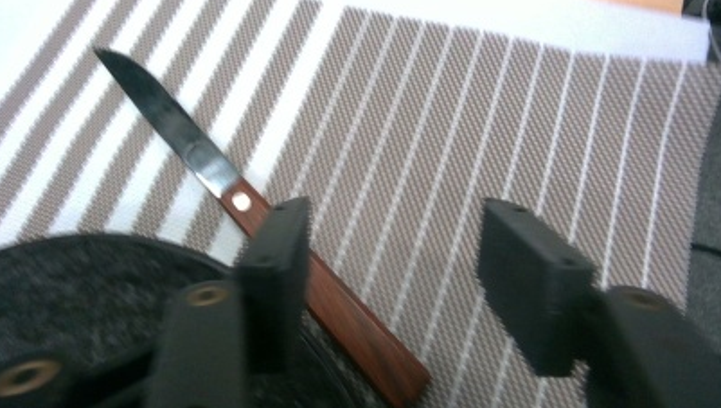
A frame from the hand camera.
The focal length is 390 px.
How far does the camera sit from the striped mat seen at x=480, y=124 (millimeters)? 155
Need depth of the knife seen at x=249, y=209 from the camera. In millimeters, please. 141
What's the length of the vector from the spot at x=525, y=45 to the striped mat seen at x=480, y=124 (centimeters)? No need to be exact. 4
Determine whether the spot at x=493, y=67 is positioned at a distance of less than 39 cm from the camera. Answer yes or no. Yes.
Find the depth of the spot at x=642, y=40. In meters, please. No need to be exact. 0.16
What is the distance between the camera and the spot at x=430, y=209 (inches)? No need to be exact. 6
